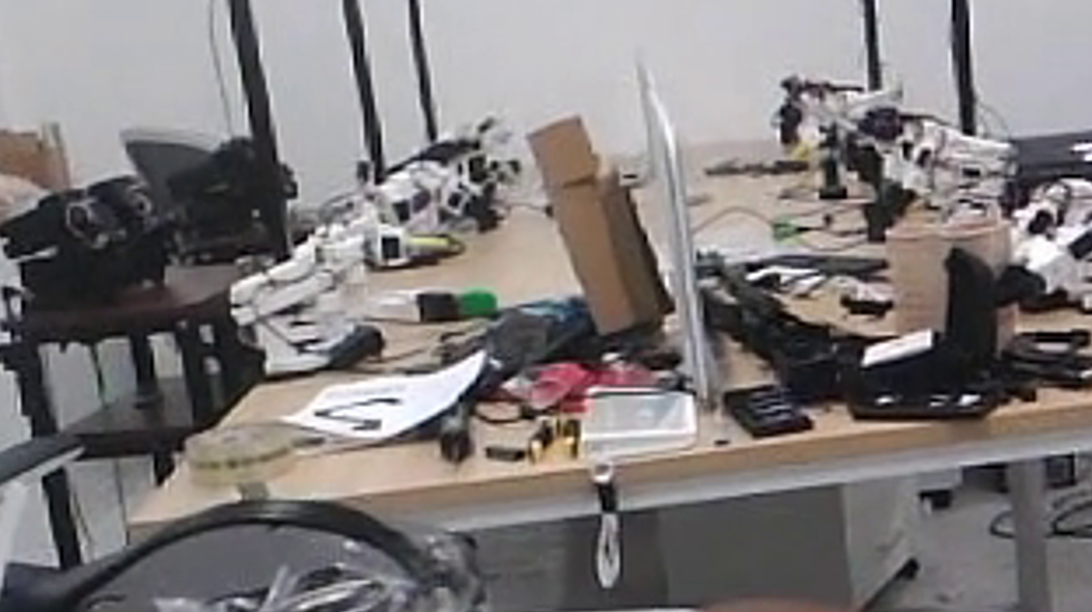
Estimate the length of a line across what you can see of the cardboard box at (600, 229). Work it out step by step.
Real size ≈ 27.9 cm
Endpoints: (560, 120), (637, 327)
Size in pixels = √((637 - 560)² + (327 - 120)²) = 221 px
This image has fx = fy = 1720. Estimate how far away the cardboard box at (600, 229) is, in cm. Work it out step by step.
Distance = focal length · real size / size in pixels = 1720 · 27.9 / 221 = 217.1 cm
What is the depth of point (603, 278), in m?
2.204
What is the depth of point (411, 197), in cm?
301.3
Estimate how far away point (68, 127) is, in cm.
444.2
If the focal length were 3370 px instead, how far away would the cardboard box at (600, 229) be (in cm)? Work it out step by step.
Distance = focal length · real size / size in pixels = 3370 · 27.9 / 221 = 425.4 cm
